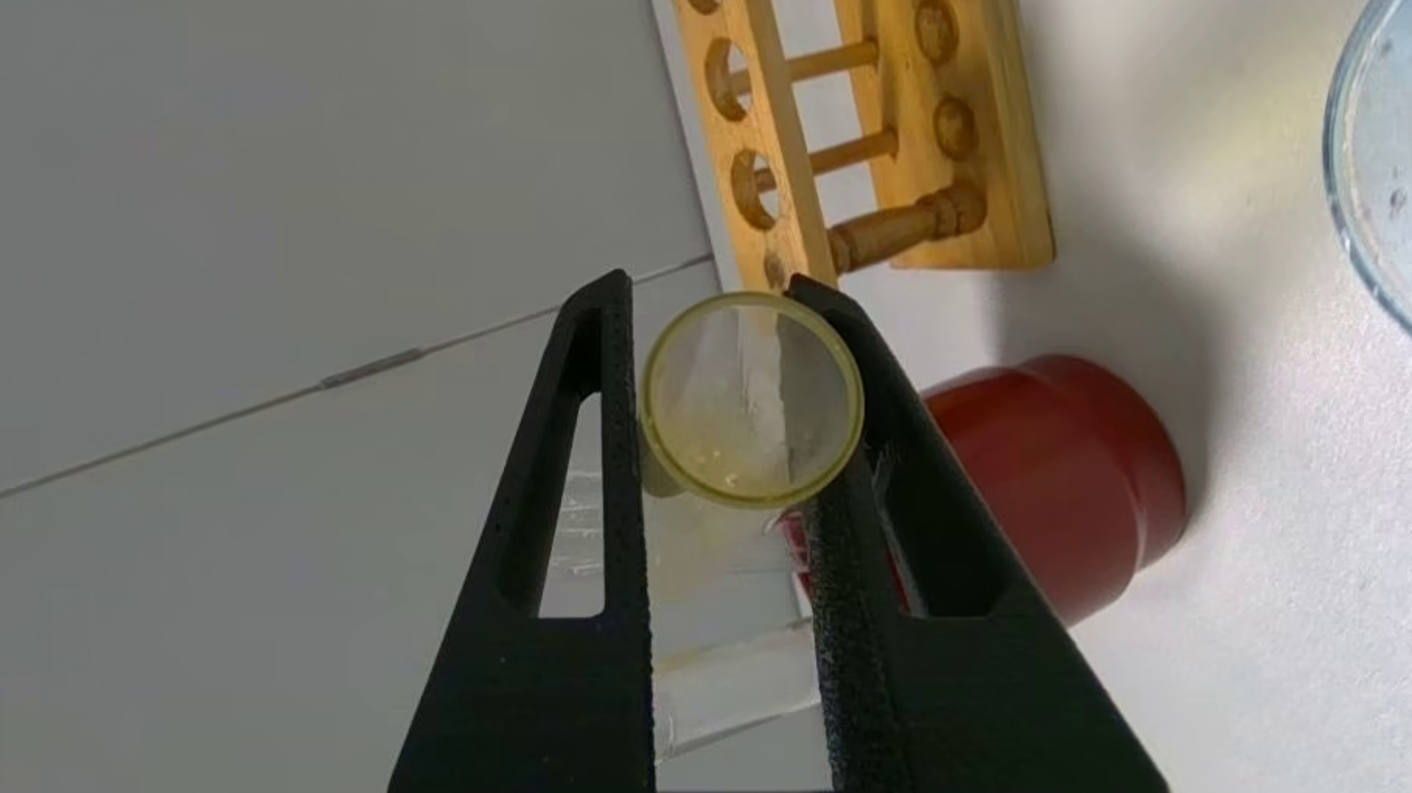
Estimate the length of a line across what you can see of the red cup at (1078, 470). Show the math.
True span ≈ 6.4 cm
Endpoints: (1012, 366), (1139, 568)
Span in the image = sqrt((1139 - 1012)^2 + (568 - 366)^2) = 239 px
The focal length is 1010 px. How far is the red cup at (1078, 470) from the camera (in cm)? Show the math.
Depth = focal length * true span / span in the image = 1010 * 6.4 / 239 = 27.0 cm
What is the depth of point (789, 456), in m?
0.105
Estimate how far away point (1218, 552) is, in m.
0.280
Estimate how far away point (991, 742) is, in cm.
7.0
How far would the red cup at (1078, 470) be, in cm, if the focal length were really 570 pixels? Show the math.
Depth = focal length * true span / span in the image = 570 * 6.4 / 239 = 15.3 cm
